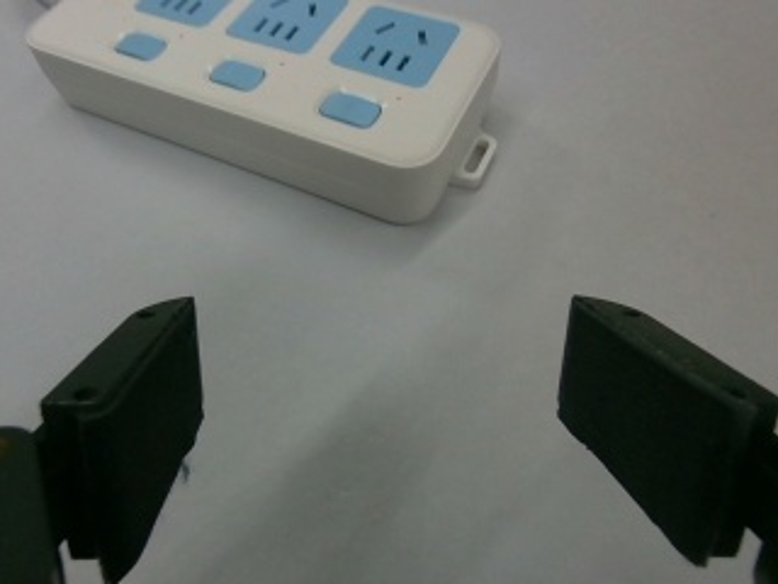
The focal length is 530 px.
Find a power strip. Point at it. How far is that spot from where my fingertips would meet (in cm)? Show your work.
Where the fingertips would meet: at (388, 322), depth ≈ 11.2 cm
Power strip: at (288, 83), depth ≈ 17.0 cm
Forward = object depth − fingertip depth = 17.0 − 11.2 = 5.8 cm
Right of the fingertips ≈ -2.7 cm
Down from the fingertips ≈ -7.4 cm
Straight-line distance = √(forward² + right² + down²) = √(5.8² + (-2.7)² + (-7.4)²) = 9.8 cm
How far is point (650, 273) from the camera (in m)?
0.159
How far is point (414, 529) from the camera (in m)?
0.128
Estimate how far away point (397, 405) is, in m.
0.144
